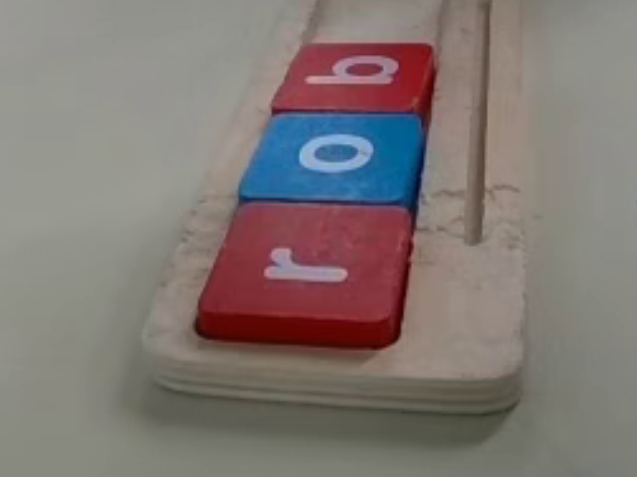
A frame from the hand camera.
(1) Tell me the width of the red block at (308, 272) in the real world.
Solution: 2.9 centimetres.
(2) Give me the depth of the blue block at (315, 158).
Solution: 17.7 centimetres.
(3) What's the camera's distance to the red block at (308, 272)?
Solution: 15.1 centimetres.
